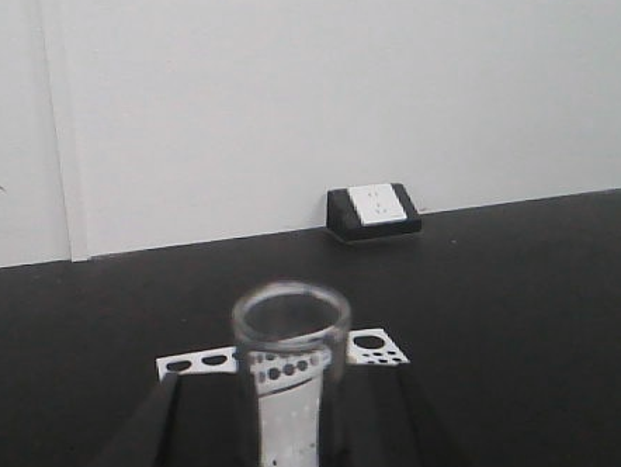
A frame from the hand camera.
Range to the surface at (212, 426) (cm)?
Somewhere near 10.1 centimeters.

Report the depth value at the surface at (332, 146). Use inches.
Roughly 47.9 inches.

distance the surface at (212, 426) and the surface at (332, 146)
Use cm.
113.1 centimeters

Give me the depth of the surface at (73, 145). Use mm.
It's about 1051 millimeters away.

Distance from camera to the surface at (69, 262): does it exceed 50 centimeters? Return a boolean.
True

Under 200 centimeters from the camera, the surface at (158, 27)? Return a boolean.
True

